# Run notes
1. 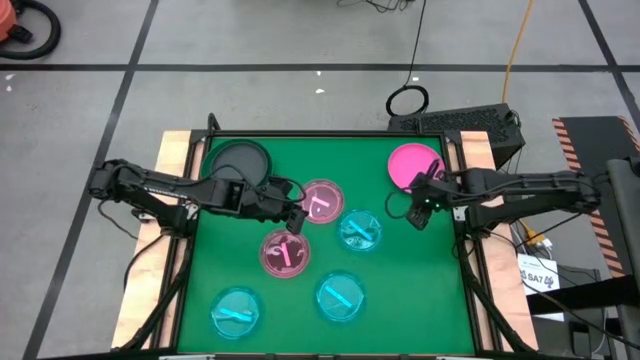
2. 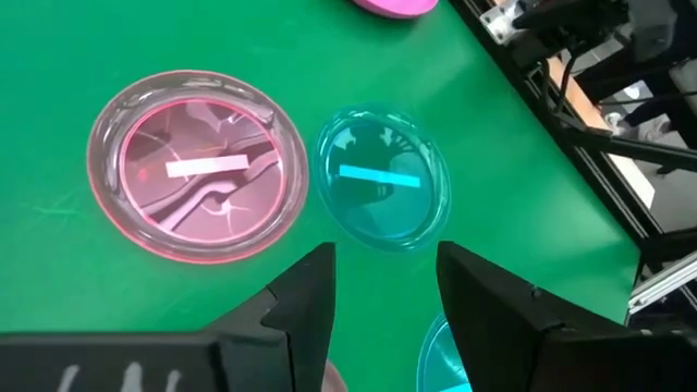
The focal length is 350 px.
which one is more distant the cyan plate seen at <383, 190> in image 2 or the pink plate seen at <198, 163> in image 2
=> the cyan plate
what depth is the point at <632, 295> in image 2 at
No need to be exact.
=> 0.49 metres
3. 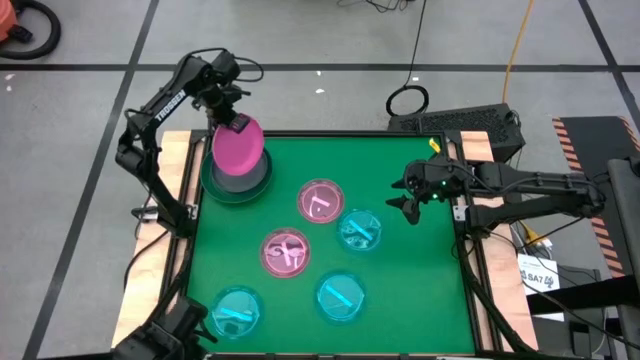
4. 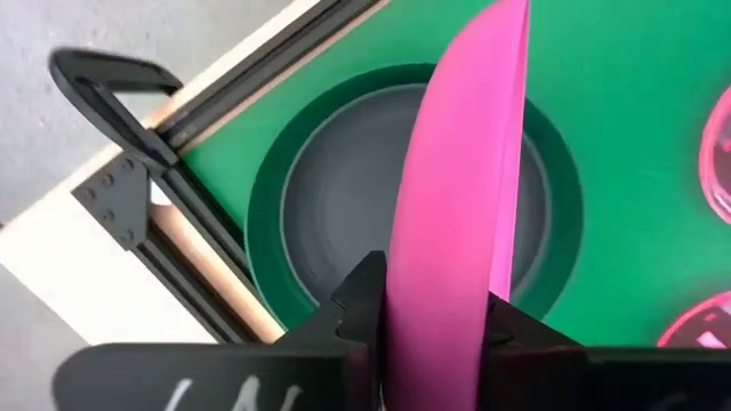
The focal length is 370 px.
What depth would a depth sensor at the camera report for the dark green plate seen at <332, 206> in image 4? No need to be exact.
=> 0.28 metres
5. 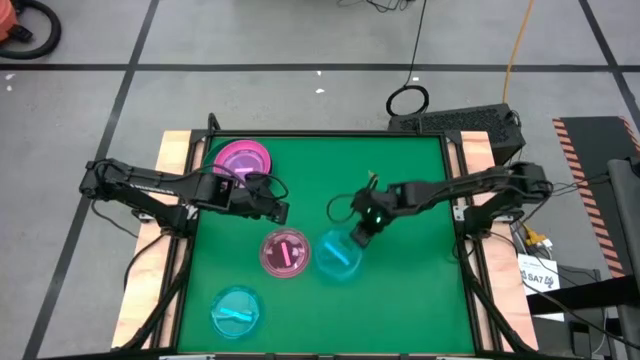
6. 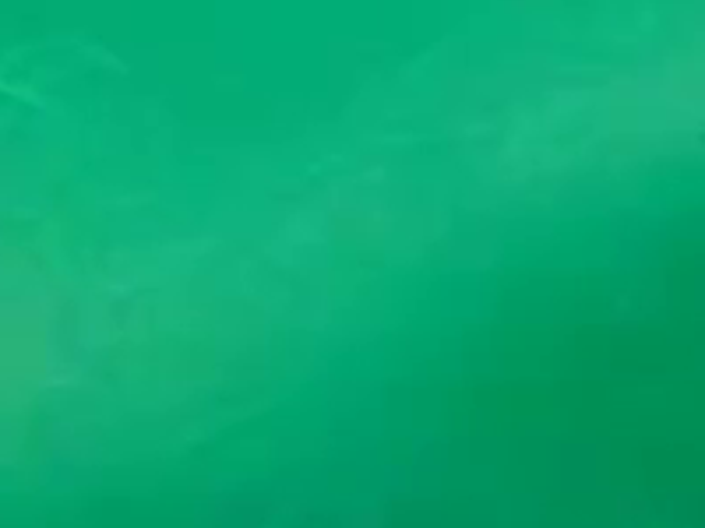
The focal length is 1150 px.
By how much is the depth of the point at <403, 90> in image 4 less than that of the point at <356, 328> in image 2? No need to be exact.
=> 0.04 metres
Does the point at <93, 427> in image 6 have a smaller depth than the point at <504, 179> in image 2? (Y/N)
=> Y
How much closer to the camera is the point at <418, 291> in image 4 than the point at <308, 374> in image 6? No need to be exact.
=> 0.22 metres
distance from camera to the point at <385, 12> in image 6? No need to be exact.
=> 0.31 metres
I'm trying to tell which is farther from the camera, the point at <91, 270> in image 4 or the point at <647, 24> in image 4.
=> the point at <91, 270> in image 4
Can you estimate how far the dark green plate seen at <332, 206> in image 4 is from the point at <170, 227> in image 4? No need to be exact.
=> 0.14 metres
